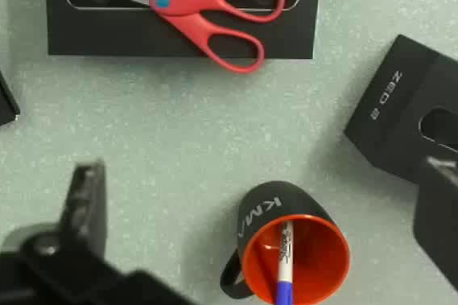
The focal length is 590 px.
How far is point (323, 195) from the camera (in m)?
0.563
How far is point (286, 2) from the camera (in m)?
0.436
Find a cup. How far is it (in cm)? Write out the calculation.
Location: (276, 203)
Endpoints: (236, 234), (348, 262)
Size in pixels = sqrt((348 - 236)^2 + (262 - 234)^2) = 115 px
Physical size: about 9.5 cm
Distance from the camera = focal length * physical size / size in pixels = 590 * 9.5 / 115 = 48.7 cm
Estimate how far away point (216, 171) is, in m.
0.559
